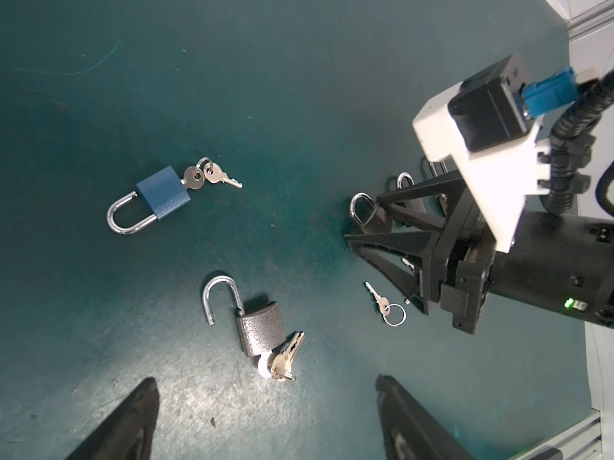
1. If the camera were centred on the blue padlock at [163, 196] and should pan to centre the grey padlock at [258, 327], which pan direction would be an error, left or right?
Left
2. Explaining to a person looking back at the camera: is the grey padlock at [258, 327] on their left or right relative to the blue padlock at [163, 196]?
Left
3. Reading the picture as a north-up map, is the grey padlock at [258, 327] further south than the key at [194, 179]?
Yes
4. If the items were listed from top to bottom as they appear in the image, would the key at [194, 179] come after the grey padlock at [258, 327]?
No
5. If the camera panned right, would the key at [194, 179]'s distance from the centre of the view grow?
Yes
